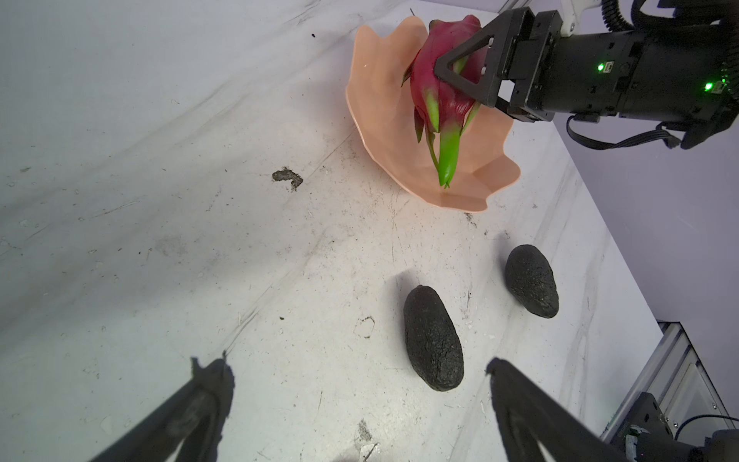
### I'd like the distance from the camera to the spot at pixel (341, 421).
234 mm.

### I'd like the distance from the camera to the spot at pixel (268, 179).
272 mm.

### I'd like the distance from the camera to the spot at pixel (242, 226).
249 mm.

### I'd like the distance from the camera to the spot at pixel (246, 379).
216 mm.

